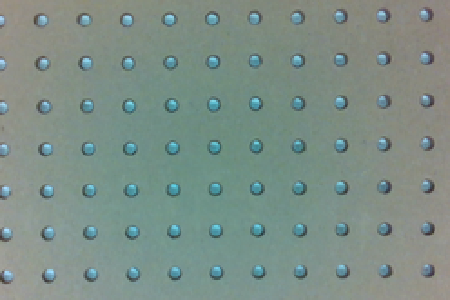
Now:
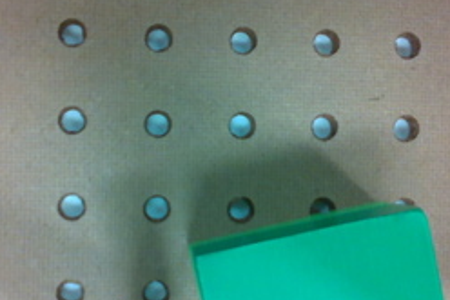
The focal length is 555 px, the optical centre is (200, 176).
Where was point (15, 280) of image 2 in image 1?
out of view
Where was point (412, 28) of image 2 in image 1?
out of view
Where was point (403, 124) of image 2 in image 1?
out of view
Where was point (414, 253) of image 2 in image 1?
out of view
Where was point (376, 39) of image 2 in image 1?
out of view
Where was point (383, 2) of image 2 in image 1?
out of view
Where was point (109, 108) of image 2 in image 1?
out of view
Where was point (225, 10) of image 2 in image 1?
out of view
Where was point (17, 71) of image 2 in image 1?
out of view
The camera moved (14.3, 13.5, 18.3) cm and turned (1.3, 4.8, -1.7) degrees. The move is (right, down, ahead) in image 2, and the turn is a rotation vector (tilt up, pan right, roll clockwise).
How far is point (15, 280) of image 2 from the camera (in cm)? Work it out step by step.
Same point in image 1: out of view, so can't triangulate
Depth by eye ≈ 16.3 cm
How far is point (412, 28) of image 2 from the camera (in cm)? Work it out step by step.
Same point in image 1: out of view, so can't triangulate
Depth by eye ≈ 17.2 cm
